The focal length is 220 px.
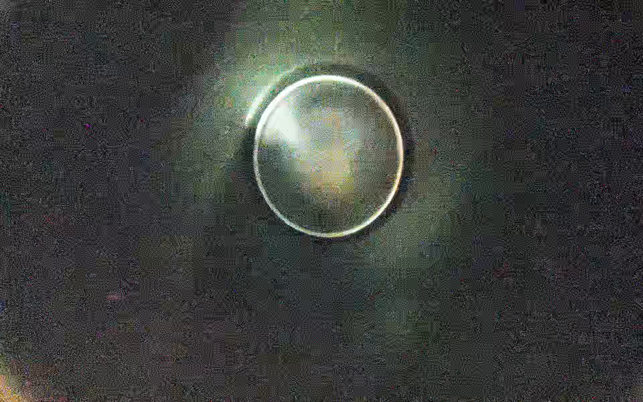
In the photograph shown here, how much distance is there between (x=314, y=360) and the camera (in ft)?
0.229

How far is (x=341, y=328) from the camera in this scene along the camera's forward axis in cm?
9.5
